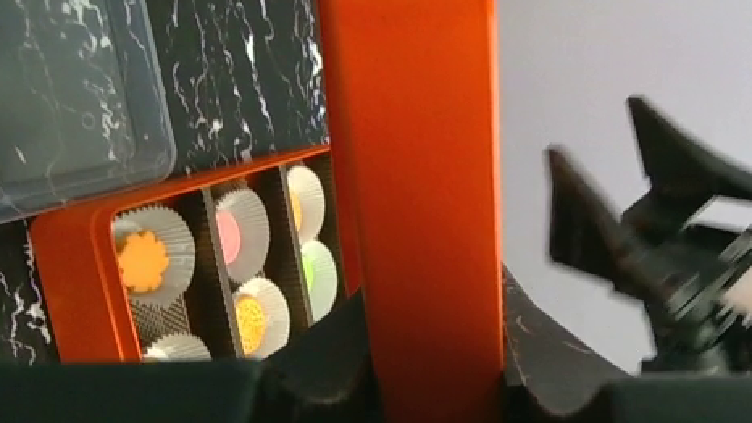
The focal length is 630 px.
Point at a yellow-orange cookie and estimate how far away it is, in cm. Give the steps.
Location: (141, 255)
Edges: (143, 231), (143, 291)
Span in the image = 291 - 231 = 60 px
Real span ~ 4.1 cm
Distance = focal length * real span / span in the image = 630 * 4.1 / 60 = 43.0 cm
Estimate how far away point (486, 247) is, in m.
0.073
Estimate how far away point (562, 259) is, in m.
0.420
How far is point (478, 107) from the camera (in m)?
0.067
